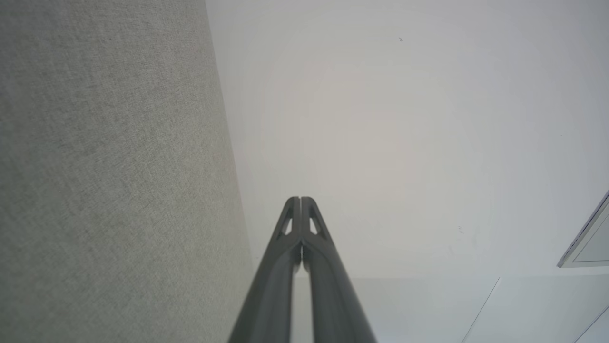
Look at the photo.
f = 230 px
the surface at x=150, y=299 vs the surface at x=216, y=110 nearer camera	The surface at x=150, y=299
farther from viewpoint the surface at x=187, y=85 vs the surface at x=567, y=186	The surface at x=567, y=186
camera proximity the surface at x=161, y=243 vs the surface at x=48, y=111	The surface at x=48, y=111
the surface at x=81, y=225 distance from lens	132 mm
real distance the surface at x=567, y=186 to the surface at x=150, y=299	795 mm
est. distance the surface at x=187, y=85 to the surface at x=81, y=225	177 mm
